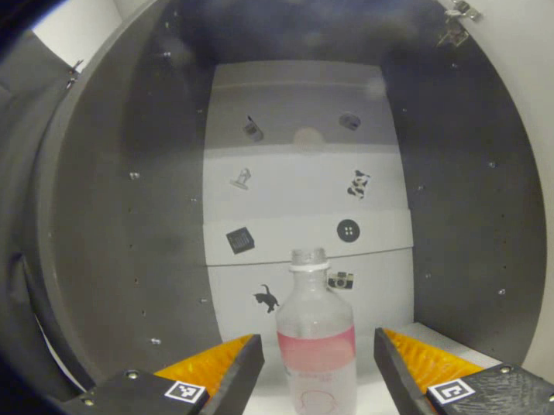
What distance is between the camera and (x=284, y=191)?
1.376 ft

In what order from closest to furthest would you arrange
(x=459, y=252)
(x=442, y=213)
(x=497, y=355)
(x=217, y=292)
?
(x=497, y=355) < (x=459, y=252) < (x=442, y=213) < (x=217, y=292)

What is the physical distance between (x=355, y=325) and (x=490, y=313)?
0.782 ft

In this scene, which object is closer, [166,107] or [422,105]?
[166,107]

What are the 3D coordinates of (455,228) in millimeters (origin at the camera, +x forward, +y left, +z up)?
(273, -243, -34)

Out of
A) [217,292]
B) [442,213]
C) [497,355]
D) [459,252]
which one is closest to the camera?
[497,355]

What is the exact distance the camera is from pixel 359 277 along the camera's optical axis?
1.276ft

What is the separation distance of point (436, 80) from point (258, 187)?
356mm

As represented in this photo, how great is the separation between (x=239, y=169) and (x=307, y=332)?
0.334 m

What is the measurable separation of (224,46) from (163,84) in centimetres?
26.5

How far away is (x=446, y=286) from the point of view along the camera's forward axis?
28.6cm

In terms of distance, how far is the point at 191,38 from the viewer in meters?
0.287

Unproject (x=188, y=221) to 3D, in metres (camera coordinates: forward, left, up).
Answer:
(0.339, 0.128, -0.023)

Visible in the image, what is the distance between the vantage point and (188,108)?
33.6 cm

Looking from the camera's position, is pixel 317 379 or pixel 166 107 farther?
pixel 166 107

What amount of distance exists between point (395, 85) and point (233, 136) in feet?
1.132

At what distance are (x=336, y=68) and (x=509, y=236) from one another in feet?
1.676

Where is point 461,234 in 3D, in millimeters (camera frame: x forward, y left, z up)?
(261, -244, -41)

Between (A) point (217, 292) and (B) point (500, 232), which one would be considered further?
(A) point (217, 292)

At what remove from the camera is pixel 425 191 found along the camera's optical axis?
13.75 inches

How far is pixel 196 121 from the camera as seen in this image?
14.90 inches

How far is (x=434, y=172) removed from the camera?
0.319 m

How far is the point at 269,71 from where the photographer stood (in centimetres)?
46.9
